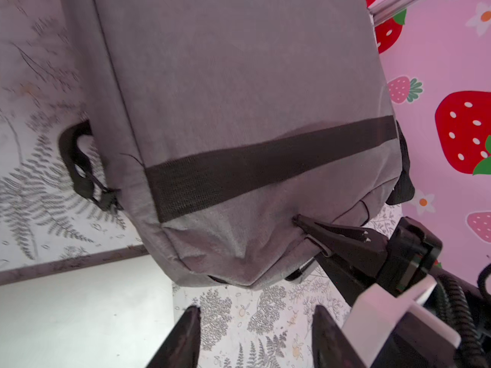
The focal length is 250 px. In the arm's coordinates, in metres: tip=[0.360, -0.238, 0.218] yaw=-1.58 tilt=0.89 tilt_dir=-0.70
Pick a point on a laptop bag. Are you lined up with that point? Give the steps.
Laptop bag: pixel (231, 73)
Going straight down, the gripper lands at: (167, 268)
Gap right in the image ≈ 0.041 m
Gap up in the image ≈ 0.146 m
Image right, in the arm's axes = (cos(yaw), sin(yaw)) = (cos(-1.58), sin(-1.58)) = (-0.009, -1.000)
Image up, in the arm's axes = (-sin(yaw), cos(yaw)) = (1.000, -0.009)
Move = gap right × image right + gap up × image up = 0.041 × (-0.009, -1.000) + 0.146 × (1.000, -0.009) = (0.146, -0.042) m
Target = tip + move = (0.360, -0.238) + (0.146, -0.042) = (0.506, -0.280) m
Distance to move = √(0.146² + (-0.042)²) = 0.152 m
Lined up (within 0.02 m)? 0.152 ≥ 0.02, so no
